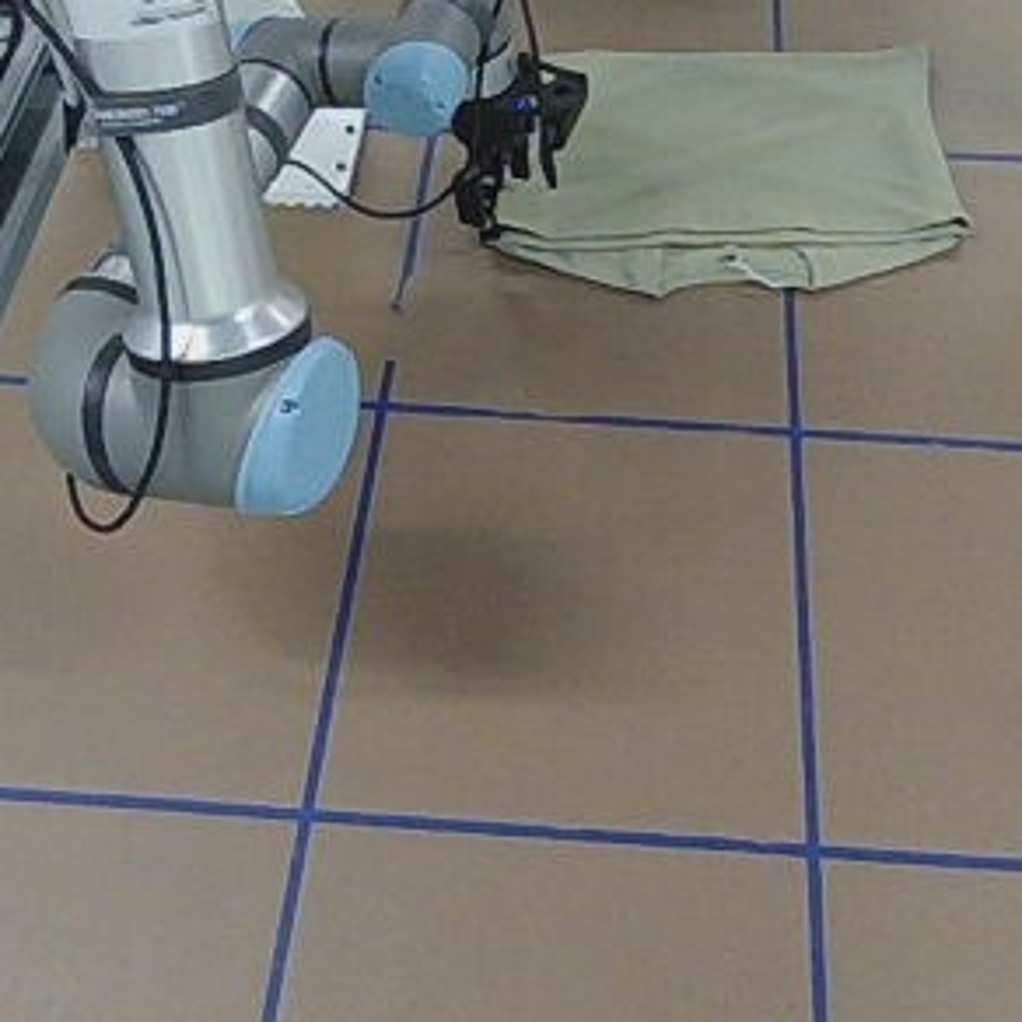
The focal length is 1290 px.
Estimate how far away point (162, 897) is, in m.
0.984
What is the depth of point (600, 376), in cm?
127.3
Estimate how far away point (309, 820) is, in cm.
101.9
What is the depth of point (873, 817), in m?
1.022
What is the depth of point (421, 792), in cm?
103.0
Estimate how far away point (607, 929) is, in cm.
97.2
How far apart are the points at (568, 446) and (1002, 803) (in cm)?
48.9
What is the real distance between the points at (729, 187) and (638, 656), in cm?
57.7
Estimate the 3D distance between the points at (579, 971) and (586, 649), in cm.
26.4
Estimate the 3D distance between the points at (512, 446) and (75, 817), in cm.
49.2
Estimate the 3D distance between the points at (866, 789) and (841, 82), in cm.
84.9
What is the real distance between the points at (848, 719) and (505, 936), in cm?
33.0
